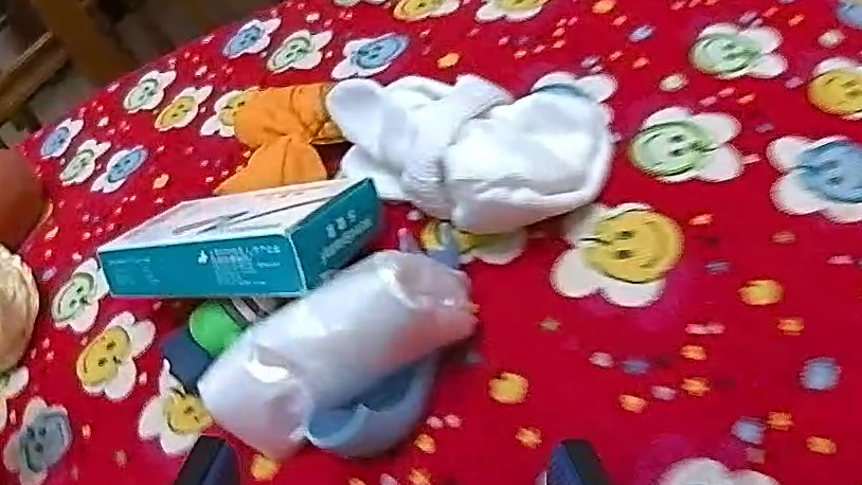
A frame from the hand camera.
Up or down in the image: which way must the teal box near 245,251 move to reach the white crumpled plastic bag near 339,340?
down
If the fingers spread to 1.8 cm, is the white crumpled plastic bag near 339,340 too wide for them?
yes
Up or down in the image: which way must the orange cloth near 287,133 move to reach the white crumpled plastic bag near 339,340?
down
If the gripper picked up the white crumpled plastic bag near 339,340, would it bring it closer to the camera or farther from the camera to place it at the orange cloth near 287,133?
farther
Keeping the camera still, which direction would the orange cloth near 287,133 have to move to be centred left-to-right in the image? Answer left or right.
right
